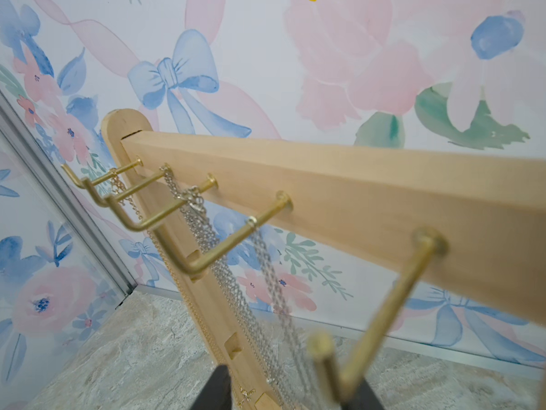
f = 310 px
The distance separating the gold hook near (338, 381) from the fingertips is two inches.
